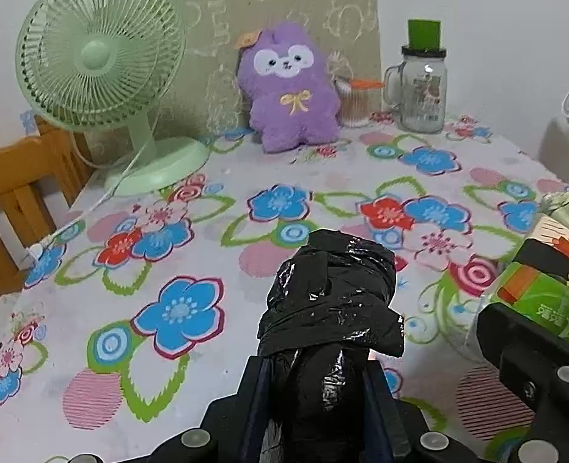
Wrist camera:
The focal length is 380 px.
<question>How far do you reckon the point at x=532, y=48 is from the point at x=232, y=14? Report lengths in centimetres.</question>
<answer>62.7 centimetres</answer>
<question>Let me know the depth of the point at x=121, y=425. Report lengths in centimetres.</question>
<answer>22.1 centimetres</answer>
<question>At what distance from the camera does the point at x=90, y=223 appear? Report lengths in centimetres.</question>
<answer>46.5 centimetres</answer>
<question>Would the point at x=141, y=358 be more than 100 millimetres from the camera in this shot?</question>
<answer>Yes</answer>
